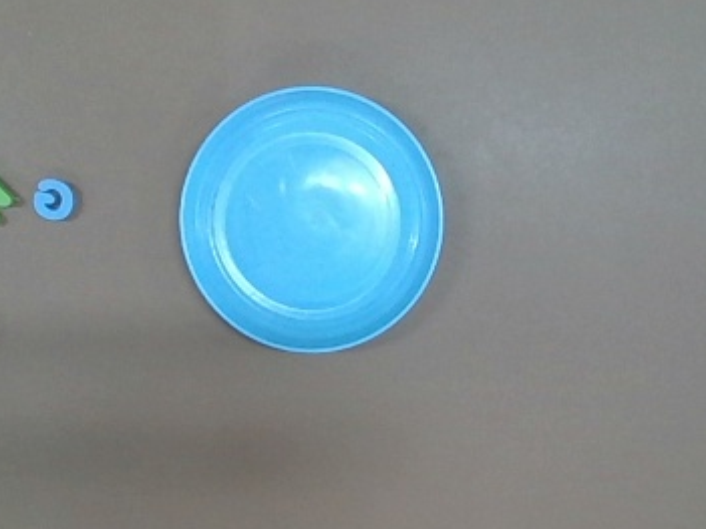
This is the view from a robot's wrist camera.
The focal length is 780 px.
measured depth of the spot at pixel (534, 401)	62cm.
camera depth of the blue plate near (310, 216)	61cm.
